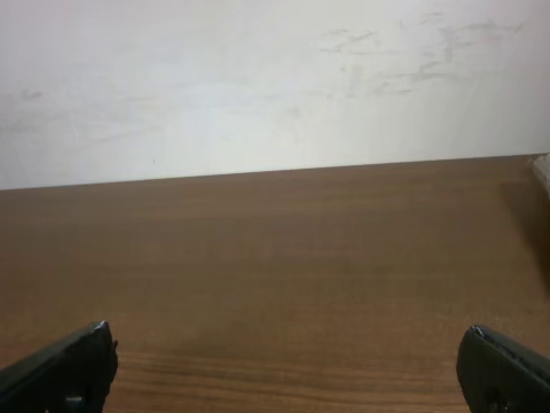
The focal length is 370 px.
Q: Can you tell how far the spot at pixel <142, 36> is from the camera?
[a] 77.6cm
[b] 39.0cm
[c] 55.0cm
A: [c] 55.0cm
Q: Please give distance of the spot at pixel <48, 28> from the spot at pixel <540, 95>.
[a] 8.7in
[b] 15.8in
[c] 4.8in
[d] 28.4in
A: [d] 28.4in
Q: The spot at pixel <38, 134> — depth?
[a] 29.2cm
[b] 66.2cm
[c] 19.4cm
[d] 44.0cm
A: [b] 66.2cm
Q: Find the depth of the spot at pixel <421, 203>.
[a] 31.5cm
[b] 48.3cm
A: [b] 48.3cm
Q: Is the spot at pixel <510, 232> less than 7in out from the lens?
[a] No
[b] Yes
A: [a] No
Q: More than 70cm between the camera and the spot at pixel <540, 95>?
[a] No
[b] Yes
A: [a] No
